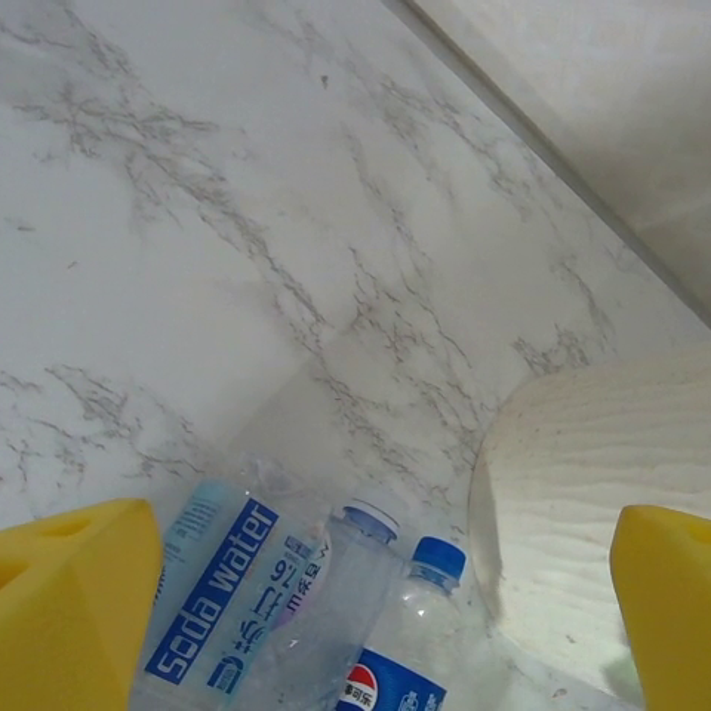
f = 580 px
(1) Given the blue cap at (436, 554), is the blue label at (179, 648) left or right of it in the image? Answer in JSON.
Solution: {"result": "left"}
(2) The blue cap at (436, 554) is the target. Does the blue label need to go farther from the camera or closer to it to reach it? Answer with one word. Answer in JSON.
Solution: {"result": "farther"}
